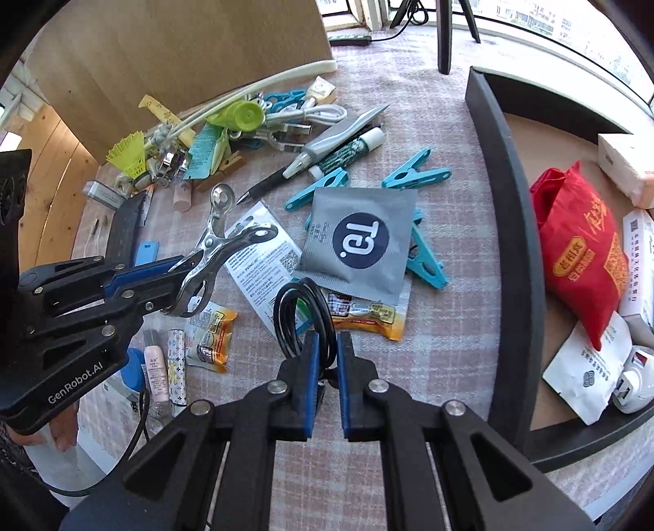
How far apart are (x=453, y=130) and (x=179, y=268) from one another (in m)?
0.241

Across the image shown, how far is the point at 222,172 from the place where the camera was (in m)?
0.218

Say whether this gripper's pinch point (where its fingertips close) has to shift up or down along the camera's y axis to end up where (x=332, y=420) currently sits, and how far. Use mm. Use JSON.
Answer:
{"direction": "down", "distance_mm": 65}

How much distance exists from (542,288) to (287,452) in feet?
0.658

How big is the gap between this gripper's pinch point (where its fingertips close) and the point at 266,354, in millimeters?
68

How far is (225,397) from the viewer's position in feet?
0.566

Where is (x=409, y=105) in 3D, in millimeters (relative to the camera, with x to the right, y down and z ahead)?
(80, -162, 197)

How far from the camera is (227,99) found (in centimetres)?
22.5

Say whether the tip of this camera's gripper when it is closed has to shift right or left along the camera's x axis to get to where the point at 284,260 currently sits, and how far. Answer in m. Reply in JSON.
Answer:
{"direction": "left", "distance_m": 0.032}

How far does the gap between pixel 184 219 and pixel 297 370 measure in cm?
21.4

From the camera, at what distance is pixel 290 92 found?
0.221m

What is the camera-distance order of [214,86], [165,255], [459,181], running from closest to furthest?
[459,181] < [165,255] < [214,86]

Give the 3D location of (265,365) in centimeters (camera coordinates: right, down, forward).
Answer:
(-4.6, 6.8, 17.2)

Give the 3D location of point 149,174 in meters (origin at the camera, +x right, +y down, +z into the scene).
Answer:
(-0.233, -0.128, 0.251)

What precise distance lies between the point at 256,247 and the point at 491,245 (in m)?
0.176

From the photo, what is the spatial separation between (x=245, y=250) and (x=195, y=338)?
0.279ft

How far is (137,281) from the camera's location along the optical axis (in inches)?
4.13

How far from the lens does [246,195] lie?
0.656 feet

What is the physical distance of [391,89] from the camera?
8.18 inches

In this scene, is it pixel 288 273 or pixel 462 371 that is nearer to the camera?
pixel 462 371

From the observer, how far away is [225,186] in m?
0.134

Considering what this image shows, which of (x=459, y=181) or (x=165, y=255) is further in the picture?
(x=165, y=255)

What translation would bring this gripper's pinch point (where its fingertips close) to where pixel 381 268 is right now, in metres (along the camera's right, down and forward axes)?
(0.031, -0.039, 0.020)

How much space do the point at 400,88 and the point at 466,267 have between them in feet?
0.647

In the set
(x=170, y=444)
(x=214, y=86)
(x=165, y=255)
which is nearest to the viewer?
(x=170, y=444)

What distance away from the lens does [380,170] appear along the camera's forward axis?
0.186m

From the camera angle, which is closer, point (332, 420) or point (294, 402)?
point (294, 402)
